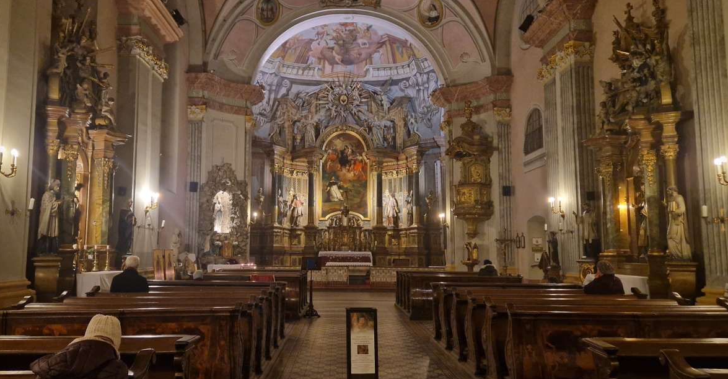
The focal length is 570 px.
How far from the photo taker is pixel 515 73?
18862 millimetres

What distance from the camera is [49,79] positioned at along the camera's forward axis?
9.16m

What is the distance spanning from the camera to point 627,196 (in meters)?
11.1

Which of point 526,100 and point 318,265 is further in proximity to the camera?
point 526,100

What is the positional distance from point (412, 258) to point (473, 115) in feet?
27.0

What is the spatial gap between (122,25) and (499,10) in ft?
39.5

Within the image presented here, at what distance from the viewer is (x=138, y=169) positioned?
508 inches

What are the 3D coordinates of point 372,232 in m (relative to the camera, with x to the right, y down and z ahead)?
(0.37, 1.97, 26.47)

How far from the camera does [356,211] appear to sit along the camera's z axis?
89.2 feet

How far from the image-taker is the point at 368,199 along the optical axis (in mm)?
27265

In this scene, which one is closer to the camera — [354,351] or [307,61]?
[354,351]

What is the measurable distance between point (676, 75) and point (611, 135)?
1.66 meters

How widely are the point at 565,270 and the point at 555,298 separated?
678cm

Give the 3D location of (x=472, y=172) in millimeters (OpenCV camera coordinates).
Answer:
(3633, -560, 19266)

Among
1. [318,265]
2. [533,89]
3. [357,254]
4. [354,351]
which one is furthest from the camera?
[357,254]

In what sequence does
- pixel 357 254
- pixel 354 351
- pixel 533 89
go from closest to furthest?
1. pixel 354 351
2. pixel 533 89
3. pixel 357 254

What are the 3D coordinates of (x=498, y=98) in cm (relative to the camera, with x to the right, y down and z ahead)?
(450, -303, 1925)

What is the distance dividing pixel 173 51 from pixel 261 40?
3.89 meters

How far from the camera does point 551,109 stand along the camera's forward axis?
566 inches

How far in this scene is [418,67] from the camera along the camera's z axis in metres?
26.2

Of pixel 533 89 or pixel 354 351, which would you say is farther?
pixel 533 89

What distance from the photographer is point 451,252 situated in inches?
787

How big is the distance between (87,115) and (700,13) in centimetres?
972
